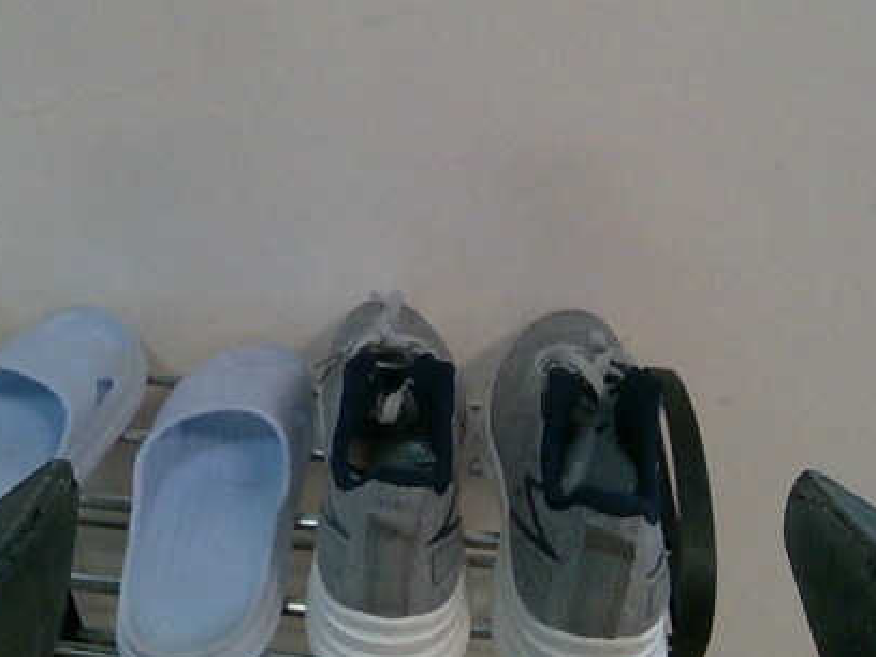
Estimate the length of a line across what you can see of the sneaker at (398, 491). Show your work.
Real span: about 6.5 cm
Edge pixels: (327, 491), (456, 491)
Span in the image = 456 - 327 = 129 px
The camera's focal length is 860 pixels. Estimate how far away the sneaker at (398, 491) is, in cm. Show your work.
Depth = focal length * real span / span in the image = 860 * 6.5 / 129 = 43.3 cm
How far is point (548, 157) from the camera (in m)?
0.52
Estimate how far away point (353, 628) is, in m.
0.44
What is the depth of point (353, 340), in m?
0.52
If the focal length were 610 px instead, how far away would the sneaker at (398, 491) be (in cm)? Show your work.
Depth = focal length * real span / span in the image = 610 * 6.5 / 129 = 30.7 cm
